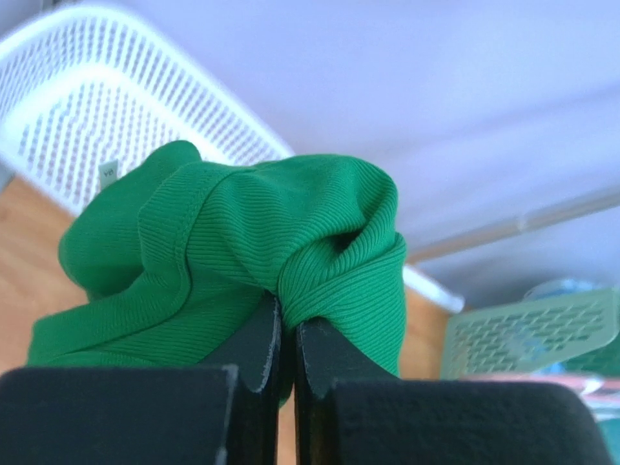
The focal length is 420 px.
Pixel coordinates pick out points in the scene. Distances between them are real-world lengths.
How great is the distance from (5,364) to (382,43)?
50.1 centimetres

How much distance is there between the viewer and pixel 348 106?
53.2 centimetres

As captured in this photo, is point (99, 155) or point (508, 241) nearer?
point (99, 155)

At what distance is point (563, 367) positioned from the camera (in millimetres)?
619

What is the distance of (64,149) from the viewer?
0.473 metres

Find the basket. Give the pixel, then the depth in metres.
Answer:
(67, 97), 0.493 metres

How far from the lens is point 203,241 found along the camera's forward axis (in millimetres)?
123

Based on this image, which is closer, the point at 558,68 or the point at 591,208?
the point at 558,68

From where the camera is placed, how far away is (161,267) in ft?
0.418

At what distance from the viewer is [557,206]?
1.591ft

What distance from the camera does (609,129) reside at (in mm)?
472

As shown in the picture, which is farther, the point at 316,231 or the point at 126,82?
the point at 126,82

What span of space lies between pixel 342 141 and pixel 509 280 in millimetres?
417

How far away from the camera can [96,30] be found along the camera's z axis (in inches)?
18.82

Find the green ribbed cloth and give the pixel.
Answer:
(261, 223)

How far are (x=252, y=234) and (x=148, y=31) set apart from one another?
480 mm

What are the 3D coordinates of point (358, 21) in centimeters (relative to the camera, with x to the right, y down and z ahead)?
(5.0, -21.9, 43.8)

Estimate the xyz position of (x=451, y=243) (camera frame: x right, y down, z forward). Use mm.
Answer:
(197, 15, 598)

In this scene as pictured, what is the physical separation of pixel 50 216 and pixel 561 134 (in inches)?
23.04
